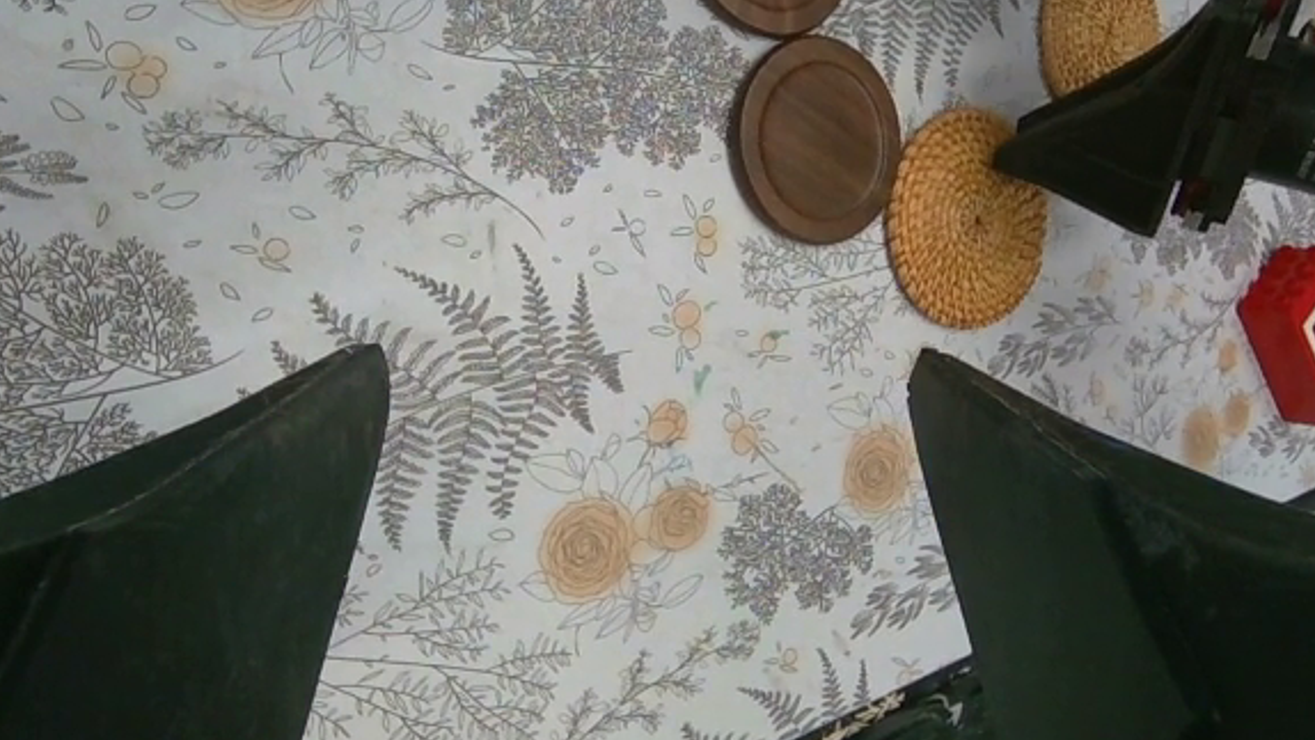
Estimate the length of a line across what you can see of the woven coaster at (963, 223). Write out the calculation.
True size ~ 10.6 cm
Edge pixels: (966, 108), (966, 328)
Size in the image = 328 - 108 = 220 px
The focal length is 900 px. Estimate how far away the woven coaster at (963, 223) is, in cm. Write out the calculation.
Depth = focal length * true size / size in the image = 900 * 10.6 / 220 = 43.4 cm
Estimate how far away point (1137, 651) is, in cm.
8.0
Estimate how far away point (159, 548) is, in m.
0.082
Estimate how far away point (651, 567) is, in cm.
35.9
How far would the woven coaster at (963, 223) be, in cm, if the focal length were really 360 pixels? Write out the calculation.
Depth = focal length * true size / size in the image = 360 * 10.6 / 220 = 17.3 cm
